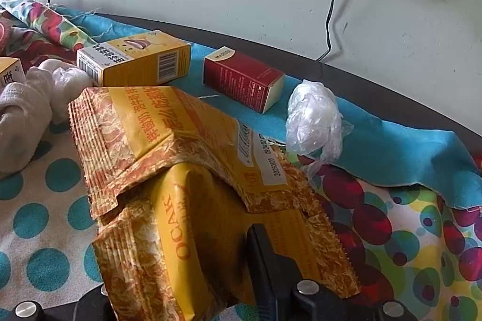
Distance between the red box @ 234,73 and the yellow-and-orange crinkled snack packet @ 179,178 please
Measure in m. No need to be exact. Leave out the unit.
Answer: 0.16
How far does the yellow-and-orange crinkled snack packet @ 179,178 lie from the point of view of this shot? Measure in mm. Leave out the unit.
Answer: 82
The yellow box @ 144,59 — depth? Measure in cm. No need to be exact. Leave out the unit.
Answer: 21
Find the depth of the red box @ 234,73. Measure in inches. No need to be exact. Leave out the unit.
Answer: 9
